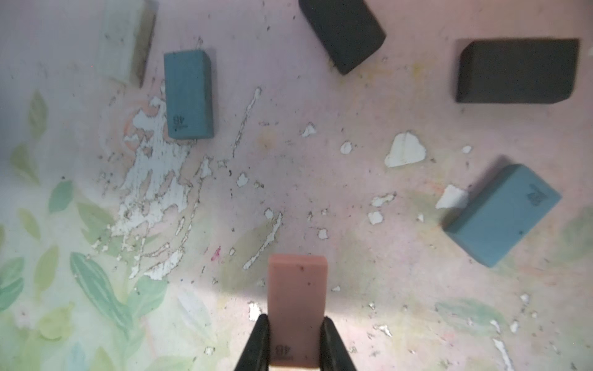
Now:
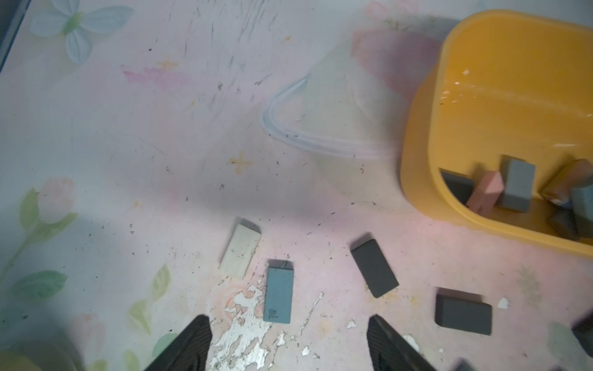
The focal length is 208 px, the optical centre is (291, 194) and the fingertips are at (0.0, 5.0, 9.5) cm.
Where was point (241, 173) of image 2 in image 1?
out of view
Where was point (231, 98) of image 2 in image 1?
out of view
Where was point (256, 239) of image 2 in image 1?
[138, 9]
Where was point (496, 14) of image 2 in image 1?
out of view
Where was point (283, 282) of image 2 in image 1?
[187, 71]
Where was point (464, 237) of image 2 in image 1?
out of view
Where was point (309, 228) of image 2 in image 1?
out of view
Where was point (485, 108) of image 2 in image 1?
out of view
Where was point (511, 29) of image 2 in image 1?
out of view
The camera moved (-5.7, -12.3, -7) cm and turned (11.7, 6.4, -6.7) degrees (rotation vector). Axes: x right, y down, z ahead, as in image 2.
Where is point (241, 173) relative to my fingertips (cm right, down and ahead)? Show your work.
In image 1: out of view, so can't triangulate
Depth by eye ≈ 21.5 cm
Right of the camera ≈ -5.2 cm
Down from the camera ≈ -2.0 cm
Offset = (right, down, depth) − fingertips = (-5.2, -2.0, 21.5) − (0.0, 5.0, 9.5) = (-5.2, -7.0, 12.0) cm
Between the fingers? no
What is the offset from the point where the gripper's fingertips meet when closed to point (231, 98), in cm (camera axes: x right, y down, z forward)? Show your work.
In image 1: out of view, so can't triangulate
Depth by eye ≈ 22.6 cm
Right of the camera ≈ -6.5 cm
Down from the camera ≈ -9.8 cm
Offset = (right, down, depth) − fingertips = (-6.5, -9.8, 22.6) − (0.0, 5.0, 9.5) = (-6.5, -14.8, 13.1) cm
Between the fingers? no
